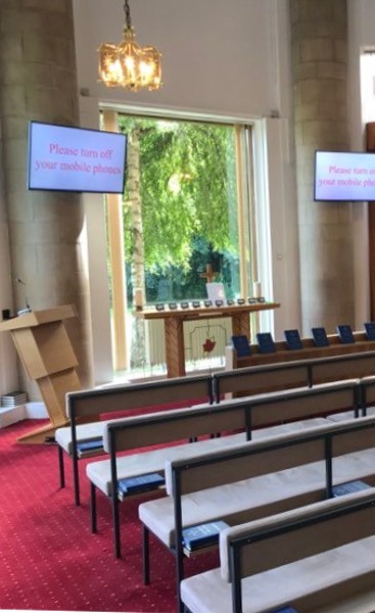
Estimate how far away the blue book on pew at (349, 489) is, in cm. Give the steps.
Edges: (332, 493), (369, 484)
Real size ≈ 15.8 cm
Size in the image = √((369 - 332)² + (493 - 484)²) = 38 px
Focal length ≈ 570 px
Distance from the camera = focal length × real size / size in the image = 570 × 15.8 / 38 = 237.0 cm
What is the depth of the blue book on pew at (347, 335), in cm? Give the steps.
Edges: (346, 324), (346, 343)
Real size ≈ 17.1 cm
Size in the image = 343 - 324 = 19 px
Distance from the camera = focal length × real size / size in the image = 570 × 17.1 / 19 = 513.0 cm
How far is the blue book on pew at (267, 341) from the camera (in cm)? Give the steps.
Edges: (266, 332), (266, 353)
Real size ≈ 17.4 cm
Size in the image = 353 - 332 = 21 px
Distance from the camera = focal length × real size / size in the image = 570 × 17.4 / 21 = 472.3 cm
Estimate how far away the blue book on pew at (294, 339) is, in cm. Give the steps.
Edges: (293, 329), (293, 350)
Real size ≈ 17.6 cm
Size in the image = 350 - 329 = 21 px
Distance from the camera = focal length × real size / size in the image = 570 × 17.6 / 21 = 477.7 cm
